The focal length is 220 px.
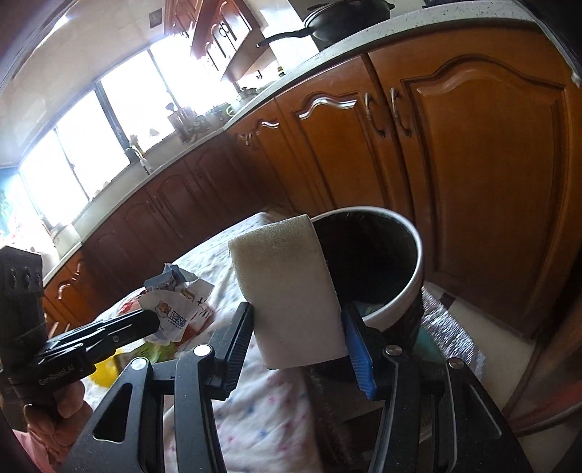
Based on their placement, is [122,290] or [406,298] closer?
[406,298]

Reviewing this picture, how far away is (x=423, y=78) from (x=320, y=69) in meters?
0.272

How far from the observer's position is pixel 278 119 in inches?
30.24

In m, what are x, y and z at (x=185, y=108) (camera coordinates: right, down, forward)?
(-0.964, -1.228, 1.499)

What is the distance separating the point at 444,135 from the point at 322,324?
0.429 m

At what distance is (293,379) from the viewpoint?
196 millimetres

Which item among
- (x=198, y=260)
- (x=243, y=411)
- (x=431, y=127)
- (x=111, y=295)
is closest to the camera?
(x=243, y=411)

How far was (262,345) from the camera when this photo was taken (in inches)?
4.39

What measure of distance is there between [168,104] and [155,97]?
1.175 ft

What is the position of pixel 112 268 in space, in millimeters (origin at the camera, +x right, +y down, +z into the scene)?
(-1413, 143, 1303)

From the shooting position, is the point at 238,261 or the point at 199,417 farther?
the point at 238,261

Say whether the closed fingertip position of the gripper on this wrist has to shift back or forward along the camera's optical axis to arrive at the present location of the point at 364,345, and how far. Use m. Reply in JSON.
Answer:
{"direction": "back", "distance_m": 0.052}

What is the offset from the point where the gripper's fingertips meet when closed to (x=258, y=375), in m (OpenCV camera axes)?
(-0.038, 0.088, 0.067)

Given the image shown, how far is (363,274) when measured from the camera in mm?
354

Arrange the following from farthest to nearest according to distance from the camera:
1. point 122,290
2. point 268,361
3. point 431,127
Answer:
point 122,290 > point 431,127 > point 268,361

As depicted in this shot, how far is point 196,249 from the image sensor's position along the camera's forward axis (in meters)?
0.702

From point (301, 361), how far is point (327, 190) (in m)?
0.801

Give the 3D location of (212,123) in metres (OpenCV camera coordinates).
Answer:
(-0.723, -1.092, 1.623)

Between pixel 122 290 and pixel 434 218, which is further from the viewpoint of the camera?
pixel 122 290

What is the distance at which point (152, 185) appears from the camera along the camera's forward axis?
1.299 m

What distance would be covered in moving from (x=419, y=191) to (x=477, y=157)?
0.192 metres

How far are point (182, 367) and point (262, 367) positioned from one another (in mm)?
162

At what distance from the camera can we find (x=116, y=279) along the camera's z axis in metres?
1.340

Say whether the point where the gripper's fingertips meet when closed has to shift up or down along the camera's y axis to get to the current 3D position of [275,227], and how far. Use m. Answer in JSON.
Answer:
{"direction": "up", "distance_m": 0.048}

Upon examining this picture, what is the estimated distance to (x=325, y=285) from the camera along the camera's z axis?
0.107 m

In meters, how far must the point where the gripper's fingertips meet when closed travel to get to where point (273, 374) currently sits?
0.108

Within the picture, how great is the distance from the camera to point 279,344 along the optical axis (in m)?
0.109
